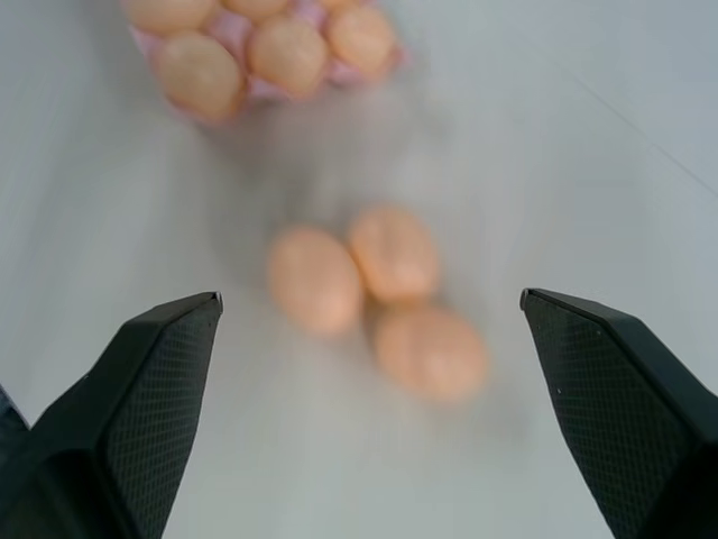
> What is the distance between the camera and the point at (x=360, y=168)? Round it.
22 cm
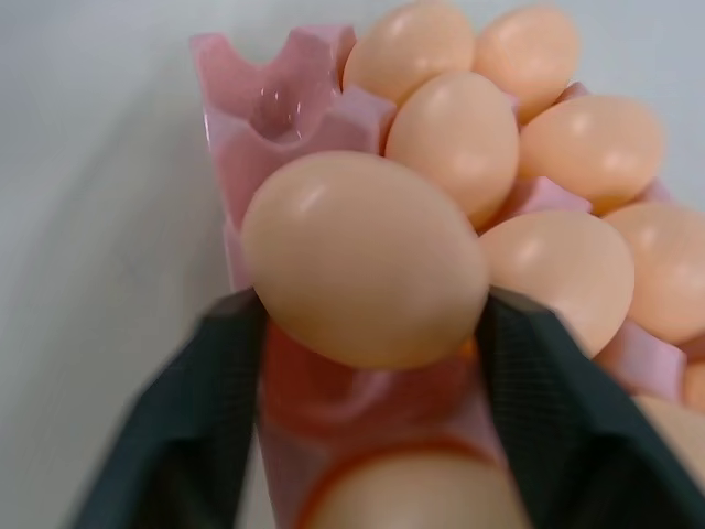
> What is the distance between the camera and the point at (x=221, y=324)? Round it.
7 cm
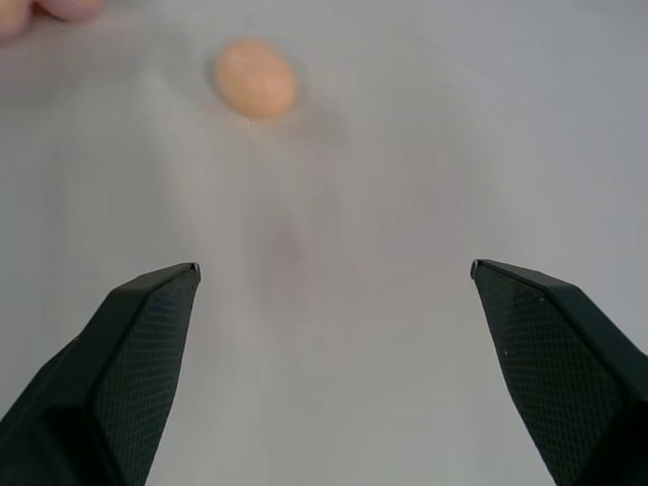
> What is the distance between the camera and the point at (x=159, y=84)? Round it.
20 cm
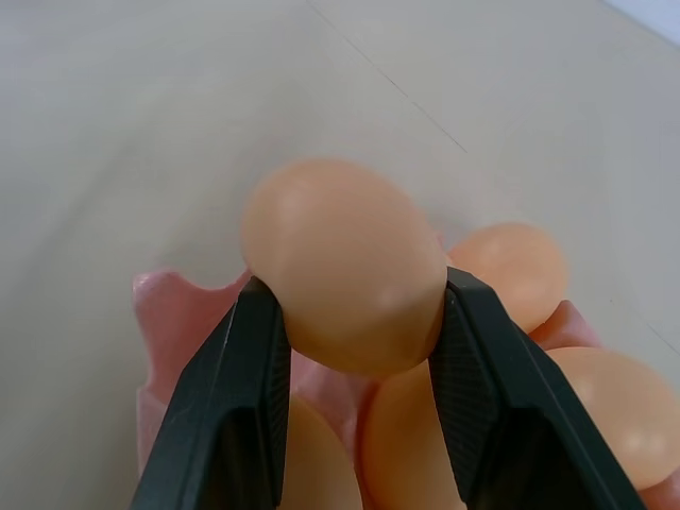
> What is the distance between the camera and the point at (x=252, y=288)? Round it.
8 cm
